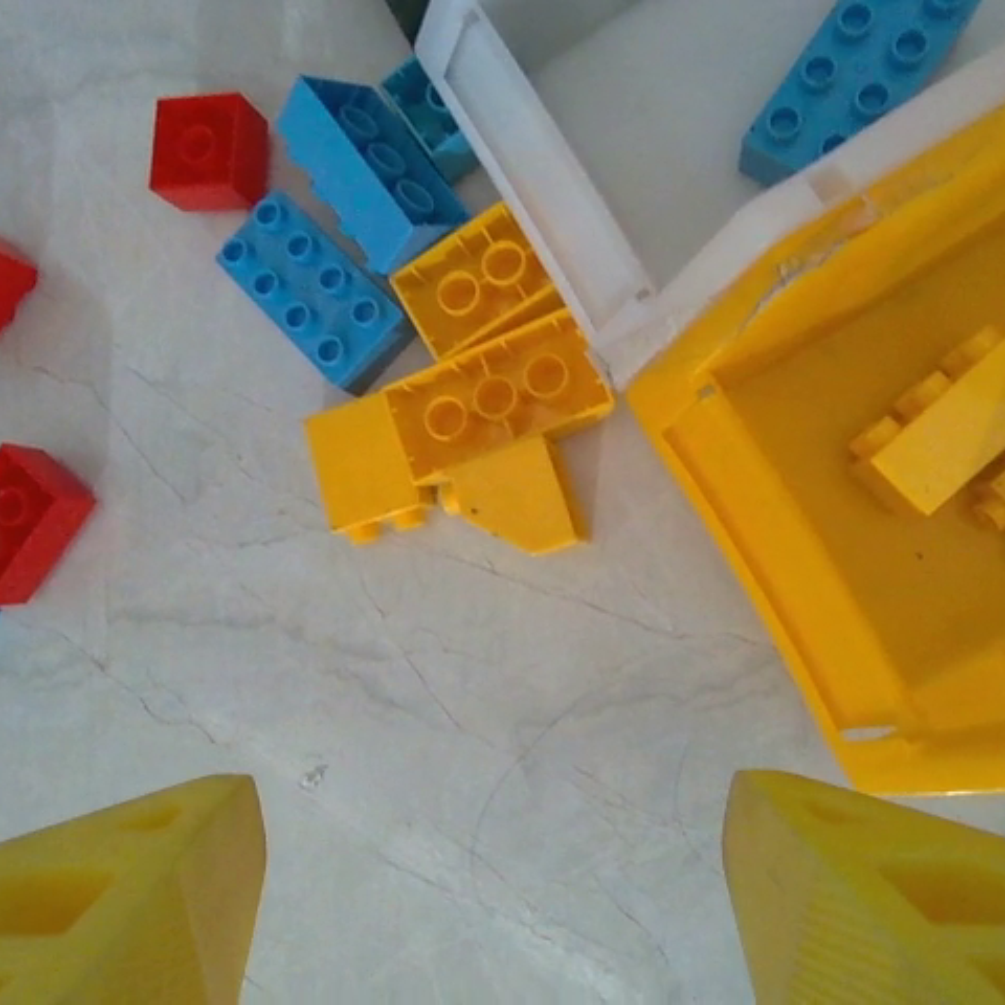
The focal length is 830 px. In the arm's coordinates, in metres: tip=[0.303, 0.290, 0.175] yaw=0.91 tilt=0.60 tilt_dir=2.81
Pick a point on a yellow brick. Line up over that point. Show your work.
Yellow brick: pixel (970, 409)
Where the gripper would land: (604, 674)
Offset right in the image ≈ 0.092 m
Offset up in the image ≈ 0.068 m
Image right, in the arm's axes = (cos(yaw), sin(yaw)) = (cos(0.91), sin(0.91)) = (0.614, 0.790)
Image up, in the arm's axes = (-sin(yaw), cos(yaw)) = (-0.790, 0.614)
Move = offset right × image right + offset up × image up = 0.092 × (0.614, 0.790) + 0.068 × (-0.790, 0.614) = (0.003, 0.114) m
New position = tip + move = (0.303, 0.290) + (0.003, 0.114) = (0.306, 0.404) m
Distance to move = √(0.003² + 0.114²) = 0.114 m
Lined up before the move (within 0.02 m)? 0.114 ≥ 0.02, so no
